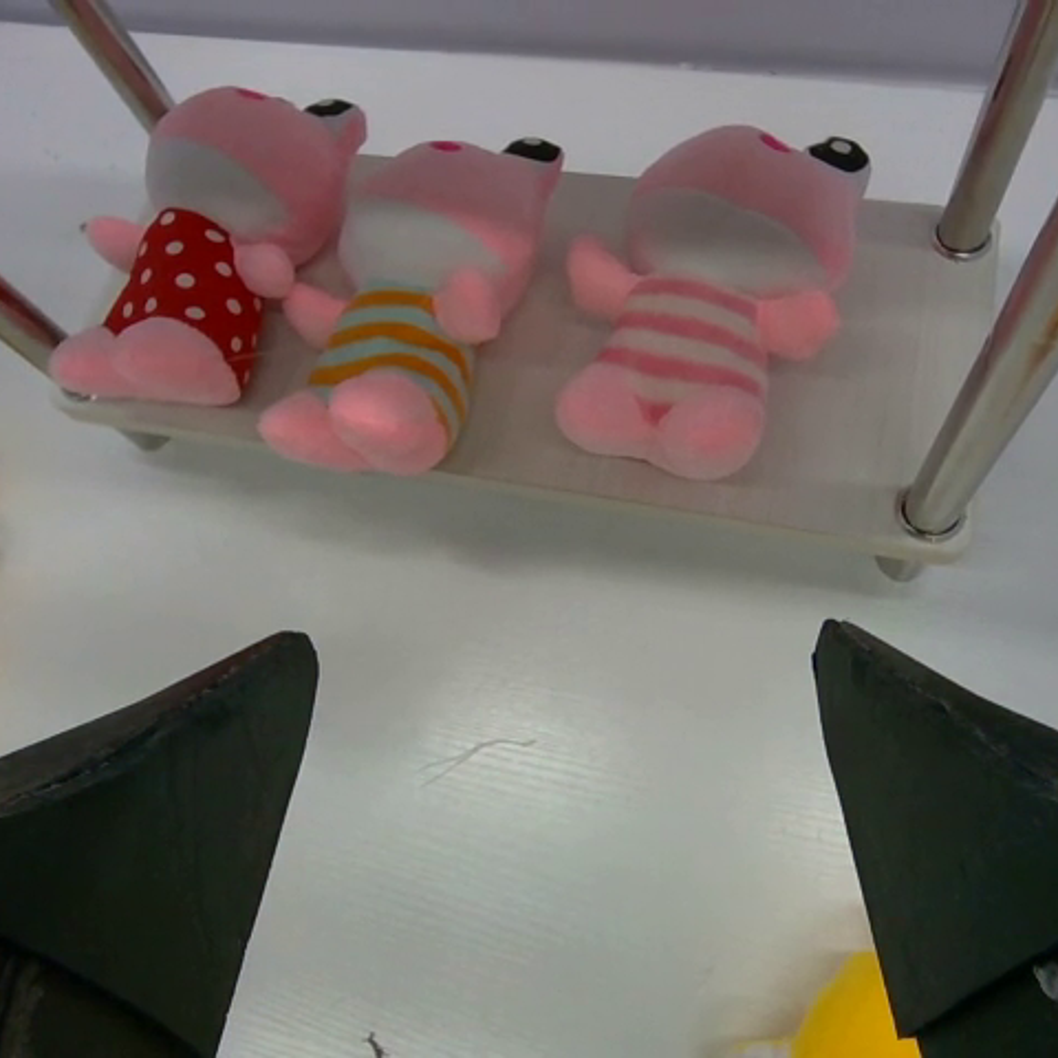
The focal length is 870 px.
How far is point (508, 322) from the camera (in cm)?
46.4
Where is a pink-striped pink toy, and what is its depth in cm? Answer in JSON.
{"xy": [732, 274], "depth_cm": 37.9}
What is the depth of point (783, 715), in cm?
43.7
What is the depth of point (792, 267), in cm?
37.3
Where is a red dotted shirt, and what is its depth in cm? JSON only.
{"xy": [184, 281], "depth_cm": 41.6}
